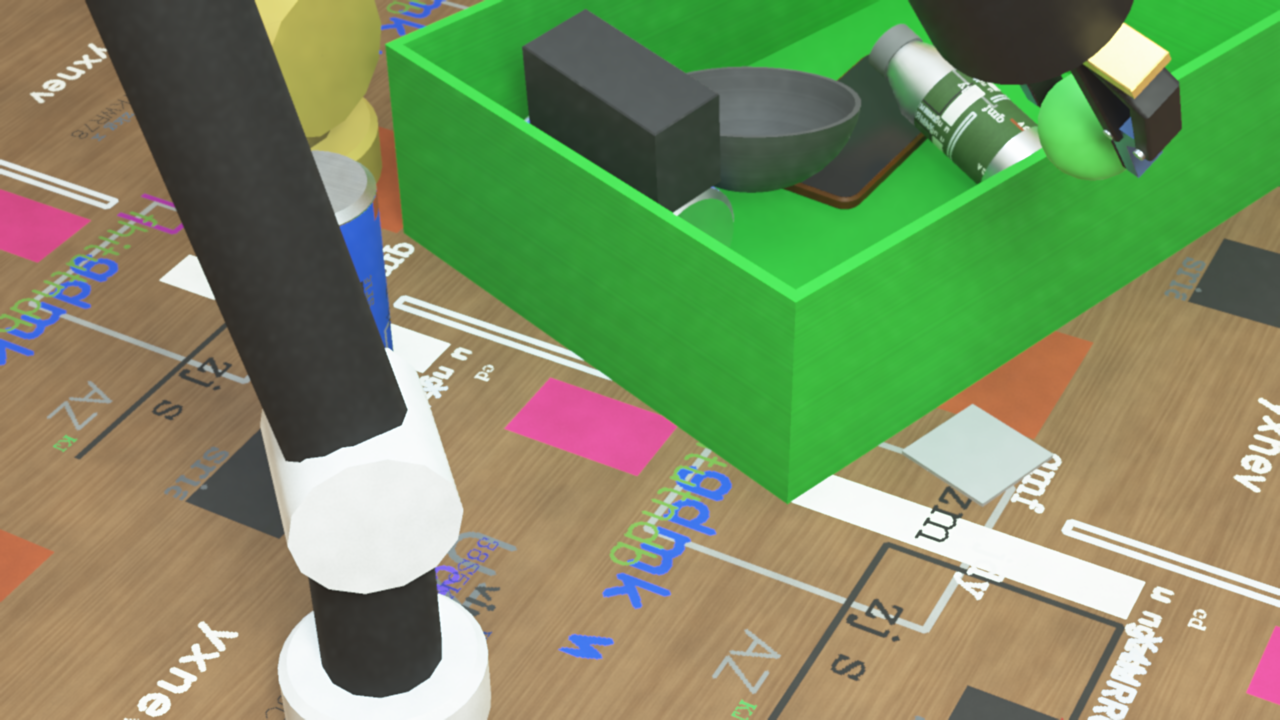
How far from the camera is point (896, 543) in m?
1.01

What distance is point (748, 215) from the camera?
1.21m

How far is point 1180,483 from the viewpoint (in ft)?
3.41

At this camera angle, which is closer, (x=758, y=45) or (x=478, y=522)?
(x=478, y=522)

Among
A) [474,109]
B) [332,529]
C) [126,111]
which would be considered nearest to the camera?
[332,529]

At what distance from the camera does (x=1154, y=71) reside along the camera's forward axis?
0.73 metres

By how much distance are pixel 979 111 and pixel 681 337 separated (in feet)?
0.85

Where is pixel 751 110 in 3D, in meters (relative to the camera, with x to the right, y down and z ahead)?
(0.062, -0.139, 1.215)

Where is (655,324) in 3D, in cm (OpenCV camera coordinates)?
(0.7, -1.7, 105.2)

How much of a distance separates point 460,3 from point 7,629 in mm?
578

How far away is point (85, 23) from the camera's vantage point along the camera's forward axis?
1.39m

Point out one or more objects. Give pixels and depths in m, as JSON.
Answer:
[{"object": "tile", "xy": [977, 455], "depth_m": 1.054}, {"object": "bottle", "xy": [953, 106], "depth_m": 1.199}]

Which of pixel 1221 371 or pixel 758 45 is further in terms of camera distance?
pixel 758 45

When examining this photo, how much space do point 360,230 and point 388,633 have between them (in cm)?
22.8

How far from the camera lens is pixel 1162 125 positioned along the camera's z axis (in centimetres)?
76.7

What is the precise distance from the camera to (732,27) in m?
1.31

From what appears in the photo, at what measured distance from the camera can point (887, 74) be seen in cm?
123.5

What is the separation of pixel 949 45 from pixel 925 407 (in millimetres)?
364
